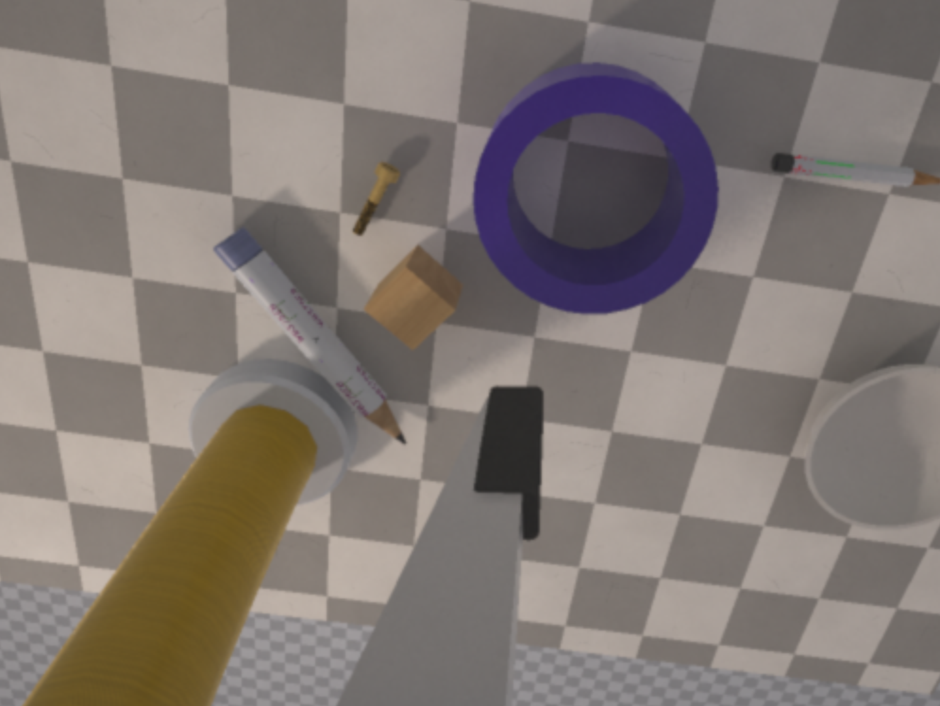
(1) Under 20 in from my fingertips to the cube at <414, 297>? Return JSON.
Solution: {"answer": true}
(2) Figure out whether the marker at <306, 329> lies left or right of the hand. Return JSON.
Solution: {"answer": "left"}
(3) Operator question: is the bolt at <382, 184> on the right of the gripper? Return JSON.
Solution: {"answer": false}
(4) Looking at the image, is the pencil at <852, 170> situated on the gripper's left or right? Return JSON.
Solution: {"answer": "right"}
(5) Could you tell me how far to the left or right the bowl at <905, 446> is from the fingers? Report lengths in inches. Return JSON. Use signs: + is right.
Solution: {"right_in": 6.4}
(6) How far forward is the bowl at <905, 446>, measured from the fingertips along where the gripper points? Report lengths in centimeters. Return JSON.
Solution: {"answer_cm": 23.5}
